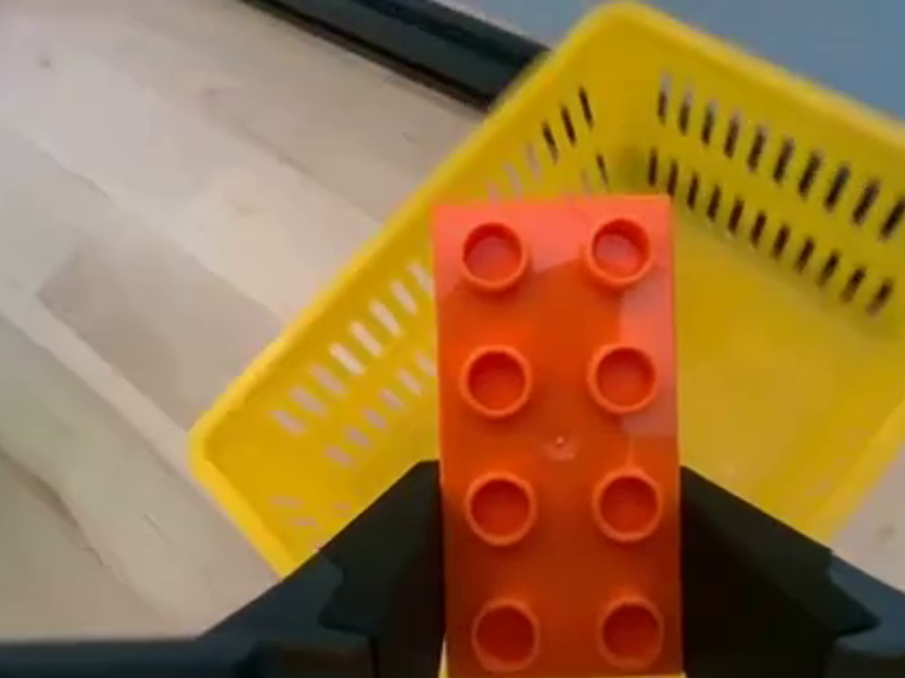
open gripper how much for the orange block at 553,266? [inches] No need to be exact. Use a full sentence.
The width across the orange block at 553,266 works out to 1 inch.

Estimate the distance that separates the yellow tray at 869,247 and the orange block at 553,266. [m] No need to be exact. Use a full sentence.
The distance separating the yellow tray at 869,247 and the orange block at 553,266 is roughly 0.11 meters.

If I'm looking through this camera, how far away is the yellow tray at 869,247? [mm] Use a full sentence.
In camera coordinates, the yellow tray at 869,247 has a depth of 160 millimeters.

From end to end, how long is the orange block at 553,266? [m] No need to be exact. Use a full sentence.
The estimated length of the orange block at 553,266 is 0.06 meters.

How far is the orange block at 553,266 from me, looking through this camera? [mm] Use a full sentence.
The depth of the orange block at 553,266 is 87 millimeters.

